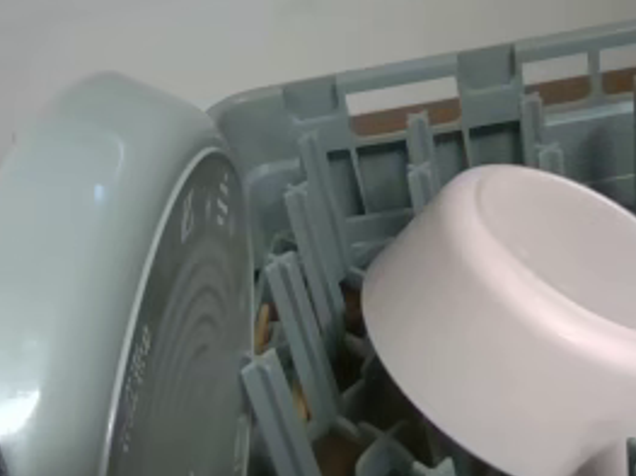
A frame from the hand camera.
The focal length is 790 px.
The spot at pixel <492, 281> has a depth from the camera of 22 cm.
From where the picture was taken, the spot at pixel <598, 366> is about 21 cm away.
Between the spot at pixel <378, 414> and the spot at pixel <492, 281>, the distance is 13 cm.
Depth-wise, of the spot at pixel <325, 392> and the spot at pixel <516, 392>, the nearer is the spot at pixel <516, 392>.
